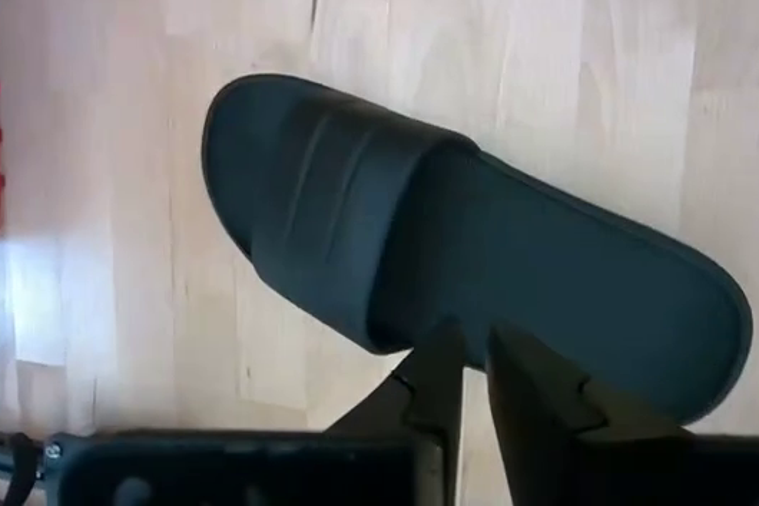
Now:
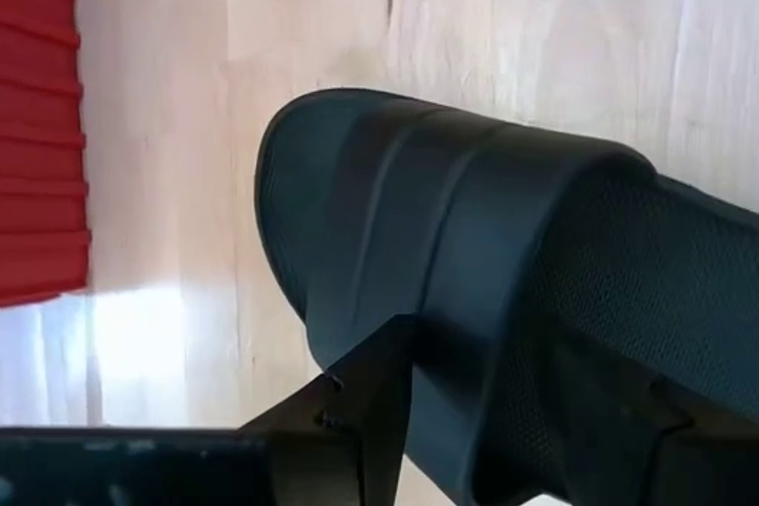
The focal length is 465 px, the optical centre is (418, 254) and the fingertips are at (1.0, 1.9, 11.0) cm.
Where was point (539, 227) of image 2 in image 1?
[406, 181]
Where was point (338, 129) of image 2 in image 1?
[275, 106]
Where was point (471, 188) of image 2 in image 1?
[371, 152]
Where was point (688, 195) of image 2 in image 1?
[496, 165]
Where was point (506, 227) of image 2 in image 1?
[389, 182]
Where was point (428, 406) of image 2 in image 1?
[333, 280]
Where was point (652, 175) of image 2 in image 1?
[476, 151]
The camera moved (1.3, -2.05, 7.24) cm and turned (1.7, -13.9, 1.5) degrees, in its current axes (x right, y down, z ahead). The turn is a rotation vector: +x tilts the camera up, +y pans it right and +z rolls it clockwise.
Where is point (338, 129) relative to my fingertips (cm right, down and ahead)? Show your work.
In image 1: (275, 106)
Lens distortion: small
Corrected for the turn = (275, 106) rotated by (-1.7, 13.9, -1.5) degrees = (389, 129)
Shift in x = 389 - 338 = 51 px
Pixels from centre = 389 - 418 = -29 px
Depth = (focal length * move right - pixels from centre * move ahead) / shift = (465 * 1.3 - (-29) * 7.24) / 51 = (604.5 - (-209.96)) / 51 = 814.46 / 51 = 16.0 cm
Right of the camera = (x - centre x) * depth / focal length = (338 - 418) * 16.0 / 465 = -2.8 cm
Down from the camera = (y - centre y) * depth / focal length = (129 - 254) * 16.0 / 465 = -4.3 cm
From the fingertips = (right, down, depth) - fingertips = (-2.8, -4.3, 16.0) - (1.0, 1.9, 11.0) = (-3.8, -6.2, 5.0) cm
Would closing now pinch that exact spot? no
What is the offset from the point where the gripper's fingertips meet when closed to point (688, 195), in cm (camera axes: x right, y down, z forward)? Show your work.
In image 1: (496, 165)
Lens distortion: small
Corrected for the turn = (496, 165) rotated by (-1.7, 13.9, -1.5) degrees = (616, 170)
Shift in x = 616 - 688 = -72 px
Pixels from centre = 616 - 418 = 198 px
Depth = (focal length * move right - pixels from centre * move ahead) / shift = (465 * 1.3 - 198 * 7.24) / (-72) = (604.5 - 1433.52) / (-72) = -829.02 / (-72) = 11.5 cm
Right of the camera = (x - centre x) * depth / focal length = (688 - 418) * 11.5 / 465 = 6.7 cm
Down from the camera = (y - centre y) * depth / focal length = (195 - 254) * 11.5 / 465 = -1.5 cm
From the fingertips = (right, down, depth) - fingertips = (6.7, -1.5, 11.5) - (1.0, 1.9, 11.0) = (5.7, -3.4, 0.5) cm
Would closing now pinch that exact spot? no
